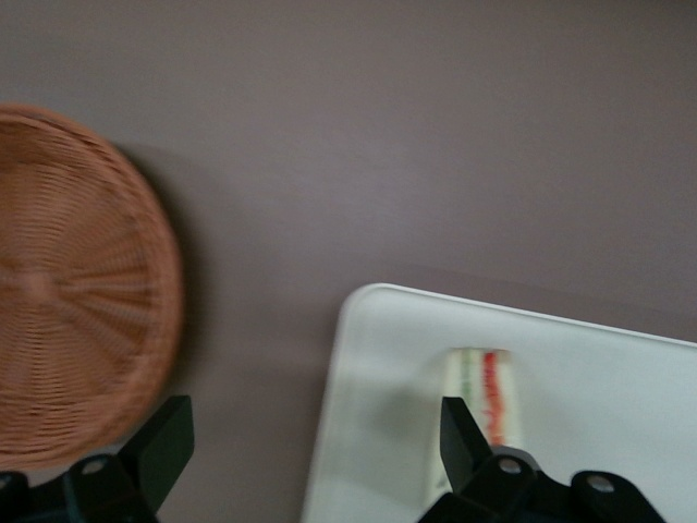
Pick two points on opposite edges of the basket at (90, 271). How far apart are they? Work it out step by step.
Real span ≈ 24.5 cm
Edge pixels: (91, 132), (91, 449)
Span in pixels = 449 − 132 = 317 px
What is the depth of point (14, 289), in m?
0.381
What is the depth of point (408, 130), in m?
0.348
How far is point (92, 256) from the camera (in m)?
0.373
